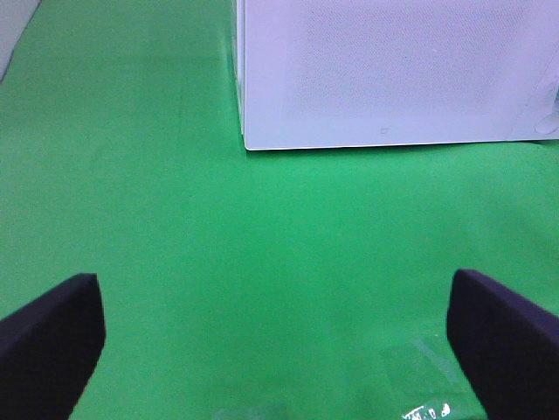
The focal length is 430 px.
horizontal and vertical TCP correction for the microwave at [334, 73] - Right by 6.5 cm, up by 2.7 cm.
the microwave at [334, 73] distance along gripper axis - 36.1 cm.
